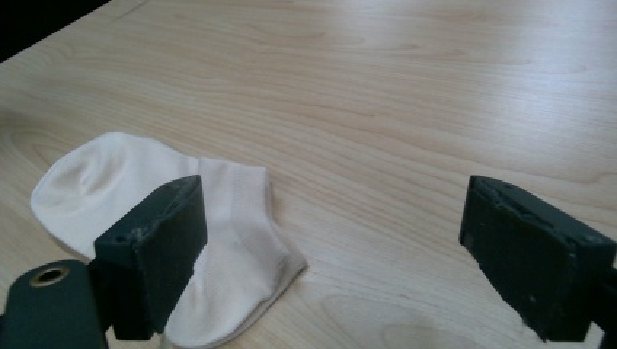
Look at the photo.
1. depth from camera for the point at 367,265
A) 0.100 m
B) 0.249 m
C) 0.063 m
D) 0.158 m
D) 0.158 m
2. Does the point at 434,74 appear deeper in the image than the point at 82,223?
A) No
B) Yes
B) Yes
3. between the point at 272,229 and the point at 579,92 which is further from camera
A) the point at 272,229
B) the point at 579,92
B) the point at 579,92
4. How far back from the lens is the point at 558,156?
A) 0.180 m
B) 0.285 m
A) 0.180 m
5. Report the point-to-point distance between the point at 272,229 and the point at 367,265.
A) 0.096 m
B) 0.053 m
B) 0.053 m
